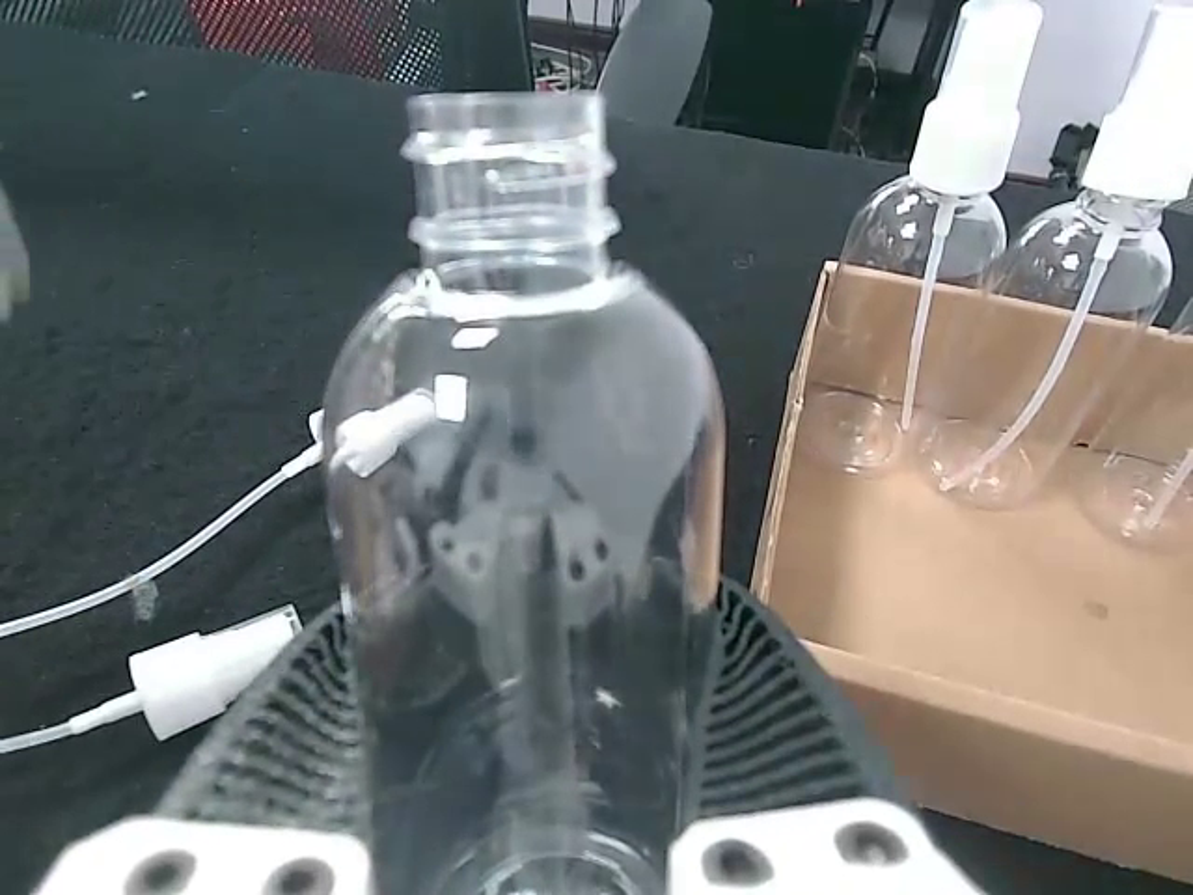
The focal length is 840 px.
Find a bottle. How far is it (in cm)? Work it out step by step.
Pixel: (934, 228)
Edges: (869, 201), (988, 262)
Span in the image = √((988 - 869)² + (262 - 201)²) = 134 px
Actual span ≈ 3.9 cm
Distance = focal length × actual span / span in the image = 840 × 3.9 / 134 = 24.4 cm
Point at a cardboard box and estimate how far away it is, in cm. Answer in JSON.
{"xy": [1009, 647], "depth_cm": 24.4}
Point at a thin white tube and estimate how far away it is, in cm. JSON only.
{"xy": [1111, 237], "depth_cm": 23.6}
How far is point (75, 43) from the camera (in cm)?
44.8
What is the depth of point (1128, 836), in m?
0.202
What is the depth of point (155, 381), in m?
0.292
